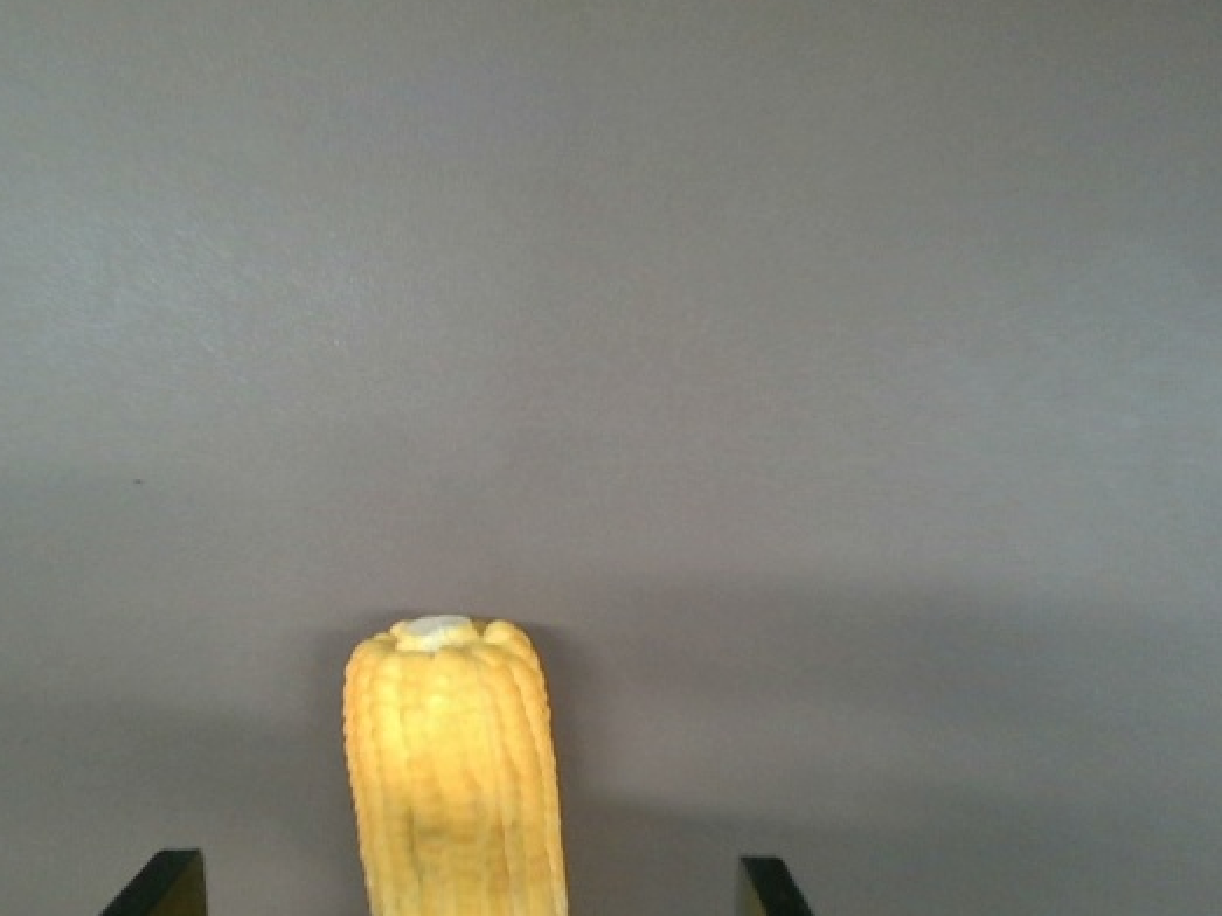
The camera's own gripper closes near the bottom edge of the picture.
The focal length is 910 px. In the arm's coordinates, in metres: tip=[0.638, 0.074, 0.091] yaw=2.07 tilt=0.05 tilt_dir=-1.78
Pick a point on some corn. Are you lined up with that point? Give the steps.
Corn: at (447, 697)
Spot straight below the gripper: (497, 788)
Error right in the picture: about -0.011 m
Error up in the picture: about 0.021 m
Picture right, in the arm's axes = (cos(yaw), sin(yaw)) = (cos(2.07), sin(2.07)) = (-0.479, 0.878)
Picture up, in the arm's axes = (-sin(yaw), cos(yaw)) = (-0.878, -0.479)
Move = error right * picture right + error up * picture up = -0.011 * (-0.479, 0.878) + 0.021 * (-0.878, -0.479) = (-0.013, -0.020) m
Target = tip + move = (0.638, 0.074) + (-0.013, -0.020) = (0.625, 0.054) m
Distance to move = sqrt((-0.013)^2 + (-0.020)^2) = 0.024 m
Lined up (within 0.02 m)? 0.024 >= 0.02, so no
